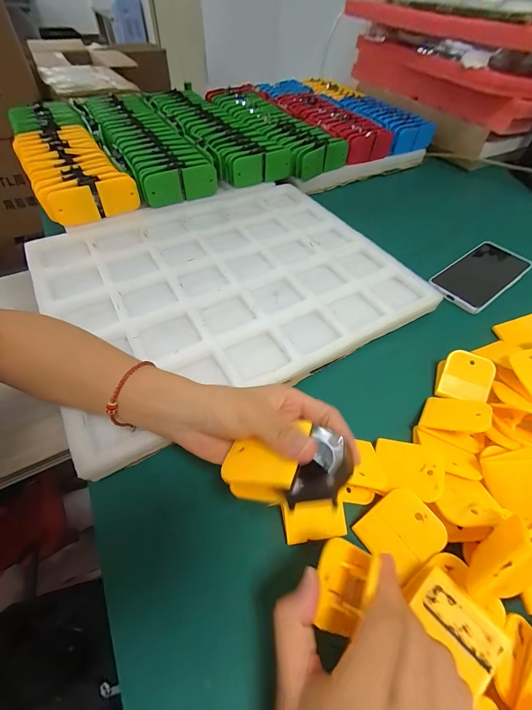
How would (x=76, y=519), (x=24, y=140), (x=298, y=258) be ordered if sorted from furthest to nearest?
1. (x=76, y=519)
2. (x=24, y=140)
3. (x=298, y=258)

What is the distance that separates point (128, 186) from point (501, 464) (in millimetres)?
543

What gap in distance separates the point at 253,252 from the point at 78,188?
0.800ft

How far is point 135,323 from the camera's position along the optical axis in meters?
0.338

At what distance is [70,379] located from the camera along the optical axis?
24.4 centimetres

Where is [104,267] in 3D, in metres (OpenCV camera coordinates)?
(-0.211, -0.113, 0.398)

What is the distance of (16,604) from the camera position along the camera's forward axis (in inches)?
13.21

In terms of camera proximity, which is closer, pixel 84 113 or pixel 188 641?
pixel 188 641

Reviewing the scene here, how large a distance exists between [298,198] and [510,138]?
0.542 metres

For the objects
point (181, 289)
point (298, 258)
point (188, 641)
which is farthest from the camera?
point (298, 258)

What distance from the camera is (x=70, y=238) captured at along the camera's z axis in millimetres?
424

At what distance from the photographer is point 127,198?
455 millimetres

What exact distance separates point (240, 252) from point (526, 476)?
0.391 meters

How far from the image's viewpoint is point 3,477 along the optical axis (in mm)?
355

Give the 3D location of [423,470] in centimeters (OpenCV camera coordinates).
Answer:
(12.9, 9.4, 25.0)

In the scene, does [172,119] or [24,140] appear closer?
[24,140]

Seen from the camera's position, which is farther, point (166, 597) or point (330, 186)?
point (330, 186)

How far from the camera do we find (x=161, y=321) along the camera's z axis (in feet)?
1.145

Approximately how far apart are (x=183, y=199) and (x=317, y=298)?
0.308m

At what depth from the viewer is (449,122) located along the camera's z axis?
0.679 meters

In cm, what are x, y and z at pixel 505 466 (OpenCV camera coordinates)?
(18.9, 8.8, 24.1)

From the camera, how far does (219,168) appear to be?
521 millimetres

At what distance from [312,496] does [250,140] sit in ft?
1.989
